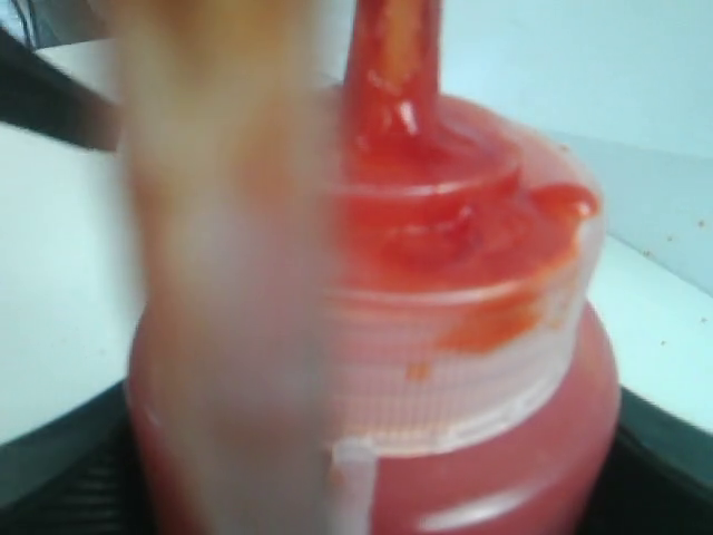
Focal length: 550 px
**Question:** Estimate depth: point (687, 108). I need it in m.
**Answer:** 0.404 meters

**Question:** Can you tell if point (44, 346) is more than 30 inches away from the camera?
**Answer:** no

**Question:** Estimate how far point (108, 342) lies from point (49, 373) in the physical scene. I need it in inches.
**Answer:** 1.8 inches

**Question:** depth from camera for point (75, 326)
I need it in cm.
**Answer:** 45.0 centimeters

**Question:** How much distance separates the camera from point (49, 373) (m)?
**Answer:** 0.412 meters

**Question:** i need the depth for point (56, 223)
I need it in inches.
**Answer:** 21.7 inches

